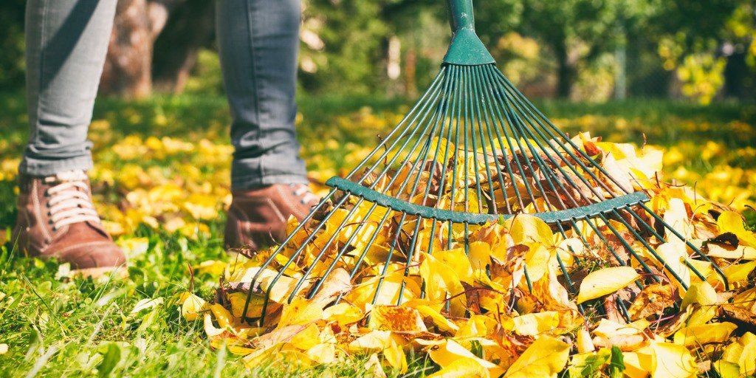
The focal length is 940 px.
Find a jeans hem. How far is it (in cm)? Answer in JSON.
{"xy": [265, 181], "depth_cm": 139.4}
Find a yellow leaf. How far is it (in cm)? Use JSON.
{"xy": [441, 282], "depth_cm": 102.5}
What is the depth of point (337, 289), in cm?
103.4
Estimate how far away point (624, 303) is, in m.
1.054
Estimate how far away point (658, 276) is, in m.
1.037
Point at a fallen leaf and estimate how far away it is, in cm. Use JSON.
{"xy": [605, 282], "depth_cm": 100.2}
